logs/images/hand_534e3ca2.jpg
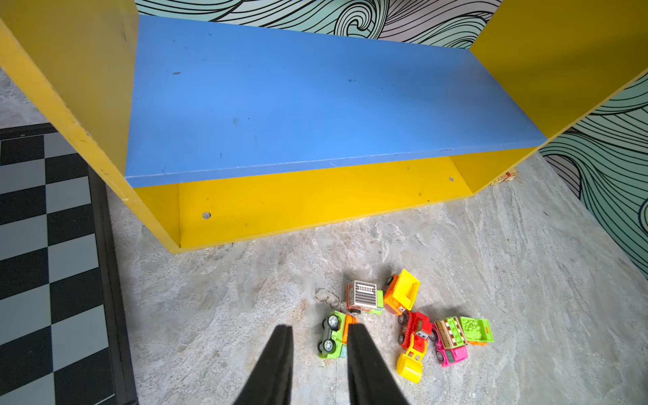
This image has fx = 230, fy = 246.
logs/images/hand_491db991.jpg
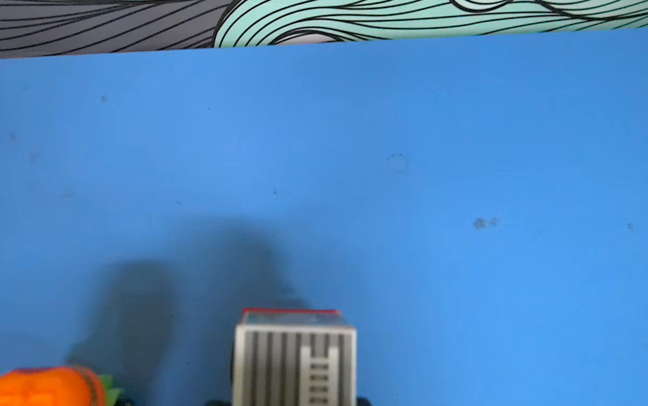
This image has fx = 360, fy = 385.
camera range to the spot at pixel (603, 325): 5.2 inches
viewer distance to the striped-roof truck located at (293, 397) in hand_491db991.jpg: 2.9 inches
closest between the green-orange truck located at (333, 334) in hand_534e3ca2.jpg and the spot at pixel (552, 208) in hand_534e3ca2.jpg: the green-orange truck located at (333, 334) in hand_534e3ca2.jpg
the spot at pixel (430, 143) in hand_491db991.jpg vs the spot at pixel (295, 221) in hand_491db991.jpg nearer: the spot at pixel (295, 221) in hand_491db991.jpg
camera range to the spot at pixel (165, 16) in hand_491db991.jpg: 12.7 inches
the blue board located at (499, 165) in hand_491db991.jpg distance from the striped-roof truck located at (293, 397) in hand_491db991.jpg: 4.9 inches
